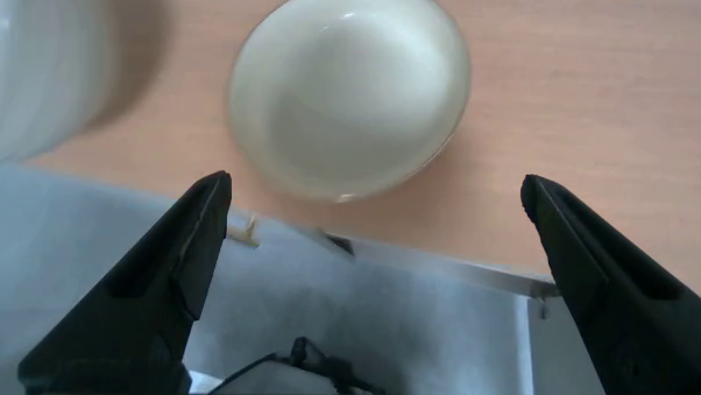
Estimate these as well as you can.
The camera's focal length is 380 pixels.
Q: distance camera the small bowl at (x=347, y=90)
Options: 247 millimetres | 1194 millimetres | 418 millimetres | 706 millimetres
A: 247 millimetres
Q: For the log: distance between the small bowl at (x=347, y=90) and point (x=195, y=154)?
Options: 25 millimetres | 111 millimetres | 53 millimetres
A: 111 millimetres
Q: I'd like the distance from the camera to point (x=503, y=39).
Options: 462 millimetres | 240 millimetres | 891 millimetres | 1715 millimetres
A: 240 millimetres
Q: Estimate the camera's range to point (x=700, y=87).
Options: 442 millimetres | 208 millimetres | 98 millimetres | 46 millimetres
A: 208 millimetres
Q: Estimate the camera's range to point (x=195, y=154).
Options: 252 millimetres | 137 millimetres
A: 252 millimetres
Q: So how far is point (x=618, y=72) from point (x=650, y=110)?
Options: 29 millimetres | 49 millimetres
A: 29 millimetres
